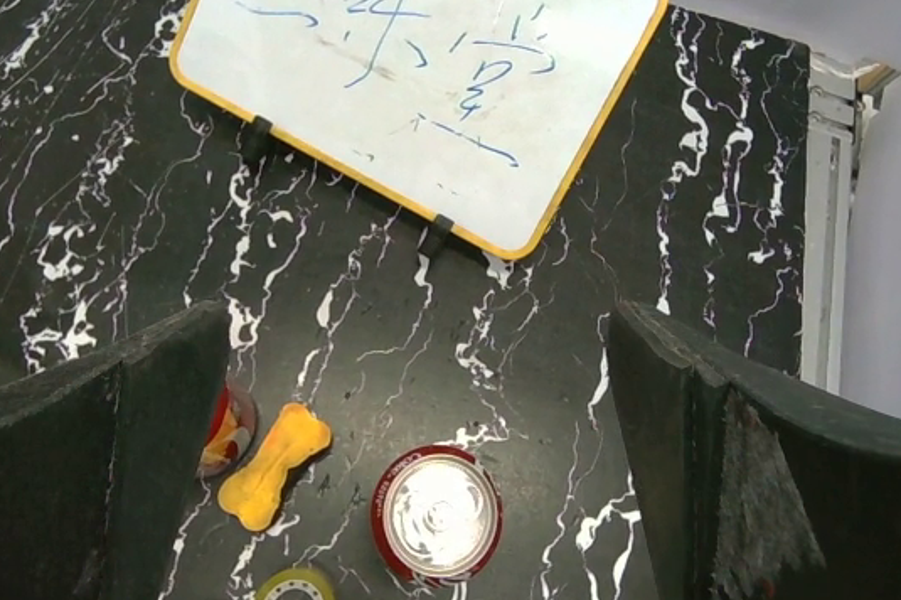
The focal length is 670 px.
Can the hand, opened 10 cm, get around the red beverage can near column 437, row 503? yes
Compute the depth of the red beverage can near column 437, row 503 in camera coordinates. Reply in plain English. Estimated at 31.0 cm.
